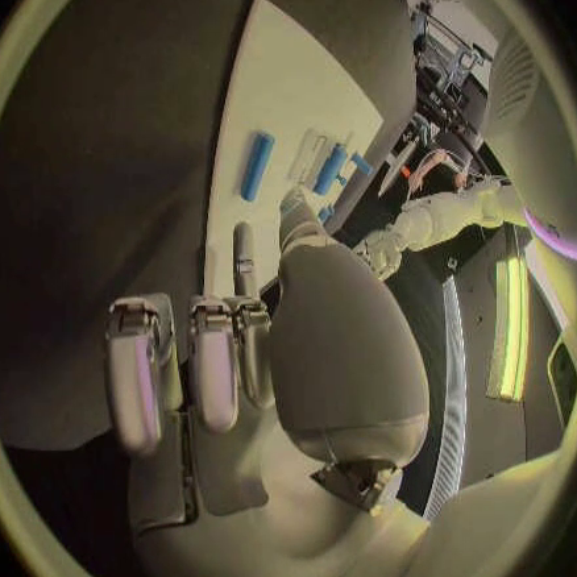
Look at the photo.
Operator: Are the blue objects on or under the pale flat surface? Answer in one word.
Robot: On
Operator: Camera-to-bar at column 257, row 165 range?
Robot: ~126 mm
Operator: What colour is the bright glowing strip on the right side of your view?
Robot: Yellow-green
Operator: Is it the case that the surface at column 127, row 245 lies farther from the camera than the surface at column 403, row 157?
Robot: no
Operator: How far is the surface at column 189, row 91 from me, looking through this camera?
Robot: ~63 mm
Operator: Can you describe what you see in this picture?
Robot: A fisheye view past grey robotic fingers shows a pale tabletop with several blue pieces on it, with another light-coloured robot arm and some equipment in the background.
